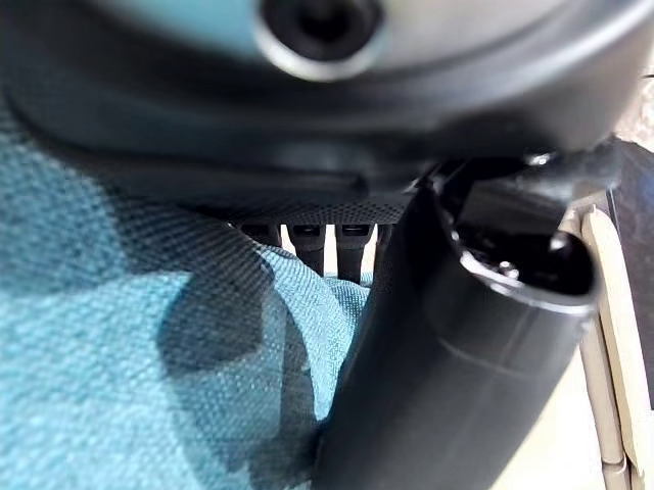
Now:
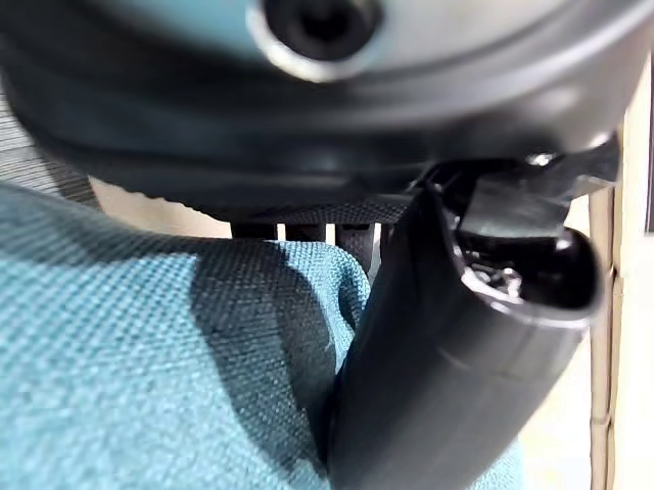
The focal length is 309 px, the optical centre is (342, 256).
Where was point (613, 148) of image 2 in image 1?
on the gripper
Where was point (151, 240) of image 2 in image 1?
on the gripper
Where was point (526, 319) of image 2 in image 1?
moved
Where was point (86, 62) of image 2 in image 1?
on the gripper
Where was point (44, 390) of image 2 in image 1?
out of view
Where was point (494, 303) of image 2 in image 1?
moved
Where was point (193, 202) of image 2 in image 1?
on the gripper
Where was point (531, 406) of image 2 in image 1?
on the gripper
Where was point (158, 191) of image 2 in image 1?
on the gripper
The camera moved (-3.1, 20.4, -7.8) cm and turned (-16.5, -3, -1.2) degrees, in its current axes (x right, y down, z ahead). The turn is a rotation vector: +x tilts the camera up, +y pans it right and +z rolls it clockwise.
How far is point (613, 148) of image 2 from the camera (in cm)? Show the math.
Match in image 1: it moves with the camera, so can't triangulate
Depth by eye ≈ 6.6 cm
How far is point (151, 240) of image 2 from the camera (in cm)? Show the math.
Match in image 1: it moves with the camera, so can't triangulate
Depth by eye ≈ 6.8 cm
